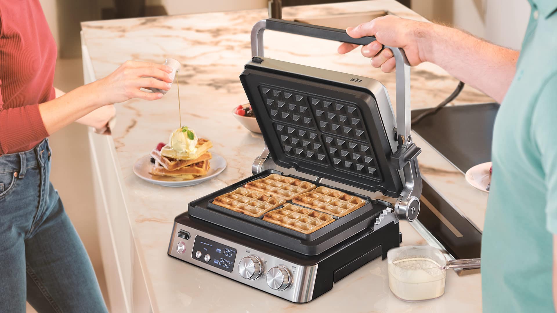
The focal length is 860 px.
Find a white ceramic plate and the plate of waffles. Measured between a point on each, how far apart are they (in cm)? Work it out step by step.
White ceramic plate: at (176, 181), depth ≈ 201.5 cm
Plate of waffles: at (180, 161), depth ≈ 202.2 cm
Gap across the image ≈ 4.7 cm
Depth gap = 202.2 - 201.5 = 0.7 cm
Total distance = √(gap across the image² + depth gap²) = √(4.7² + 0.7²) = 4.8 cm
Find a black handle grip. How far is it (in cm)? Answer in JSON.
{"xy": [315, 32], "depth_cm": 165.2}
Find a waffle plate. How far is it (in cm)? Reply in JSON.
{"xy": [285, 233], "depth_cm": 159.9}
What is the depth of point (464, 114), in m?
2.506
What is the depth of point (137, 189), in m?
2.027
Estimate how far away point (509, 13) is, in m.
2.705
